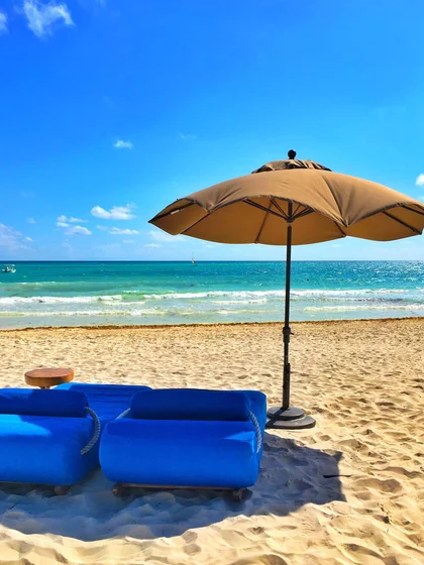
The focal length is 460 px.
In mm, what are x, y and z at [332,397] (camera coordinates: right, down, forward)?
(1522, 1445, 5773)

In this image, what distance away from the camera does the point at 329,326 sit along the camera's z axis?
14.7 meters

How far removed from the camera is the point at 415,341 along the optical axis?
34.9ft

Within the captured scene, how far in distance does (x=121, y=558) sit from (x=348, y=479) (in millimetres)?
1788

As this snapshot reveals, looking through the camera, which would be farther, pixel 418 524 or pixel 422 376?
pixel 422 376

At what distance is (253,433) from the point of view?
116 inches

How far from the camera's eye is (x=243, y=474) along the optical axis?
293cm

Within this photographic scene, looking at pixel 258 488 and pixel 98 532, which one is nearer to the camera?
pixel 98 532

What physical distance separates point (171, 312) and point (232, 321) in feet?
13.0

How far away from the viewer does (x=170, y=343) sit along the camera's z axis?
10.9 meters

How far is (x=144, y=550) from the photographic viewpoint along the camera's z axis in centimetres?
256

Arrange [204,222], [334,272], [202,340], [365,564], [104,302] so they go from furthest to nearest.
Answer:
[334,272] > [104,302] > [202,340] > [204,222] > [365,564]

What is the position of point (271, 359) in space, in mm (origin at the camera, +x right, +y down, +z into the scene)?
(1073, 1402, 8323)

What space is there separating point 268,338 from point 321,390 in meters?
5.41

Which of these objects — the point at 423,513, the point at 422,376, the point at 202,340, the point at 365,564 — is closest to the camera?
the point at 365,564

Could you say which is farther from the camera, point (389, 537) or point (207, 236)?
point (207, 236)

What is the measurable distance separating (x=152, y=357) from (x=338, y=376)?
363 cm

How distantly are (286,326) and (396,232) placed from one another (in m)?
1.58

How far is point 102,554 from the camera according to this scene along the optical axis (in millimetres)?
2527

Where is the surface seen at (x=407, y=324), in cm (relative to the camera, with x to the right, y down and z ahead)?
(640, 137, 1499)

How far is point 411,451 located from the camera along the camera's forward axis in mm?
3935

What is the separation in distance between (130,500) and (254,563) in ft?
3.32

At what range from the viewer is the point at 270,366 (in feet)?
25.1
